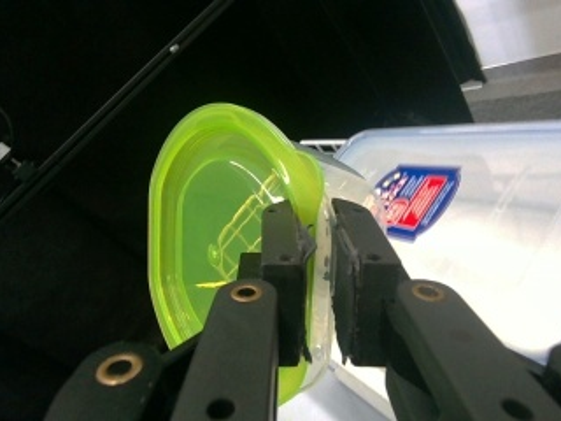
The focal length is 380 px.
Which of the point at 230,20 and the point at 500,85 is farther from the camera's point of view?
the point at 500,85

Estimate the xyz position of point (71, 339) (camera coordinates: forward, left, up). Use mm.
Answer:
(1130, 625, -385)

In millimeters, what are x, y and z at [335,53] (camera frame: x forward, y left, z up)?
(1350, -197, 558)

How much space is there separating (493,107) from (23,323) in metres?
1.843

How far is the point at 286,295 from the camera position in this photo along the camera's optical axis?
3.26 inches

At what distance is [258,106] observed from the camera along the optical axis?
1.367 m

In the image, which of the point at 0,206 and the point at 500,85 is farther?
the point at 500,85

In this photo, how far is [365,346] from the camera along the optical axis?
0.083m

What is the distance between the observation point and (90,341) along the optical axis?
45.81 inches

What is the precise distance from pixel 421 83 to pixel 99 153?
3.548 feet

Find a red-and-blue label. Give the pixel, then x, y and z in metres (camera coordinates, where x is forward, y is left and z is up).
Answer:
[416,200], at (0.209, -0.075, 0.005)

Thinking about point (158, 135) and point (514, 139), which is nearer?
point (514, 139)

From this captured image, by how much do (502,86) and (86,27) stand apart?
1.601 m

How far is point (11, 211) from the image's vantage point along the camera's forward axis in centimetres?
96.3

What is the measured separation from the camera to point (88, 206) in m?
1.129

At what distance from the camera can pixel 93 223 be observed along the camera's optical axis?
1157 millimetres

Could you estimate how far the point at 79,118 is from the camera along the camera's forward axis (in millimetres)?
1052

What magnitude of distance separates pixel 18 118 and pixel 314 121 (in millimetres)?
987
